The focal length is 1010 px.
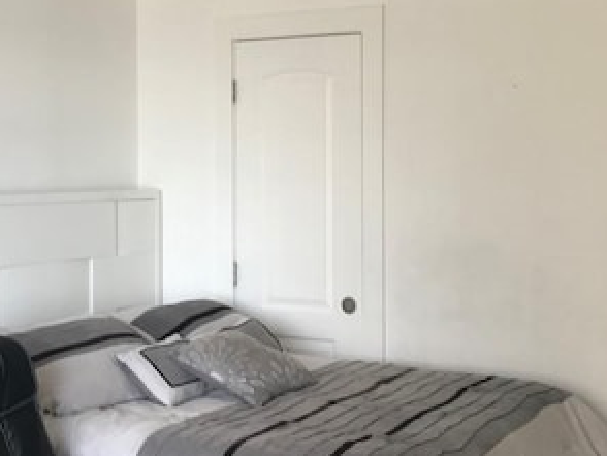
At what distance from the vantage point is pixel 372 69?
4218 mm

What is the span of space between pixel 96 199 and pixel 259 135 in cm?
78

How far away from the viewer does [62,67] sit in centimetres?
436

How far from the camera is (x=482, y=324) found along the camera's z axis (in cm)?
405

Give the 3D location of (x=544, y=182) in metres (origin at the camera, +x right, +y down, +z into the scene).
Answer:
(0.93, -0.18, 3.90)

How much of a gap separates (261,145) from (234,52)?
17.6 inches

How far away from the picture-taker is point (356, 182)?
4295mm

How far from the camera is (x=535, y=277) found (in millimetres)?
3938

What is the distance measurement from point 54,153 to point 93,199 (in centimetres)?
26

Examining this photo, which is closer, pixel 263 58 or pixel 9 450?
pixel 9 450

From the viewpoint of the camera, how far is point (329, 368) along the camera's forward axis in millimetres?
4081

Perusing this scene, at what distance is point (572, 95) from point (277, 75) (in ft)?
4.32

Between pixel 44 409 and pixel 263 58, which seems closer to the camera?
pixel 44 409

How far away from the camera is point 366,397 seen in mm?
3602

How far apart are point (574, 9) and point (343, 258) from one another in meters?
1.40

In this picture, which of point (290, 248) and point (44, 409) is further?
point (290, 248)

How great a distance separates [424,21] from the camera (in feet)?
13.5

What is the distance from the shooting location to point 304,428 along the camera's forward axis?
322 cm

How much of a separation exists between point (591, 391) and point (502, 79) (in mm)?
1241

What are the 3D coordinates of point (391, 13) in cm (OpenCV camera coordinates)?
(37, -90, 418)

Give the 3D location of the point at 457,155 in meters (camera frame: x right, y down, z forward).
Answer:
(0.62, -0.29, 4.07)

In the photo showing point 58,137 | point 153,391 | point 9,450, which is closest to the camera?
point 9,450

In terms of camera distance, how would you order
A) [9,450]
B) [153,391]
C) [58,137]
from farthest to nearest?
[58,137], [153,391], [9,450]
